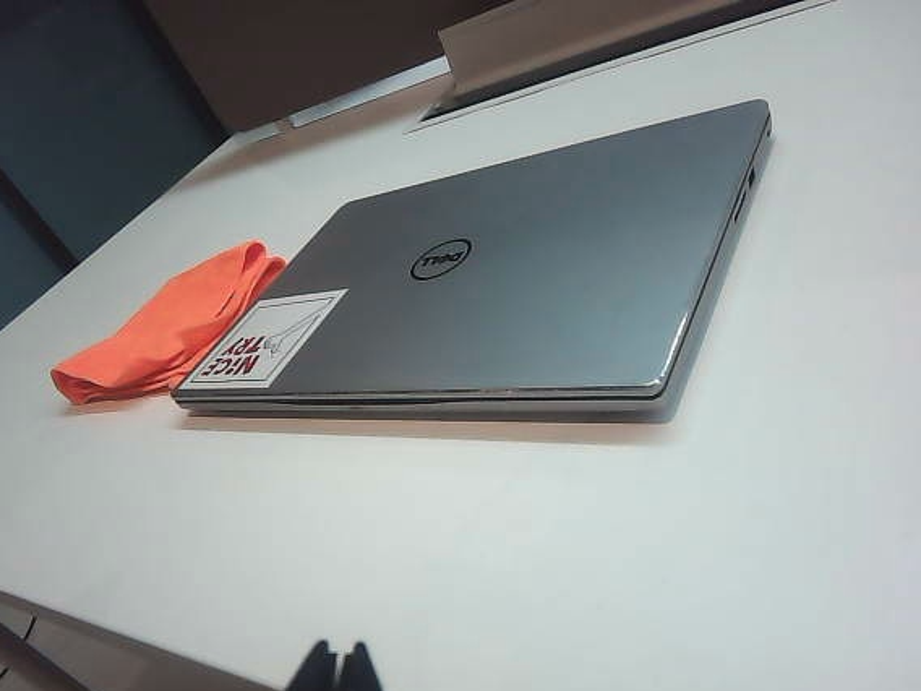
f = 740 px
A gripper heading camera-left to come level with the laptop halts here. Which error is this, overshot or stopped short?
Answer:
overshot
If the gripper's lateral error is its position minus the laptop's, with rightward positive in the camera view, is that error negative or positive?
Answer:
negative
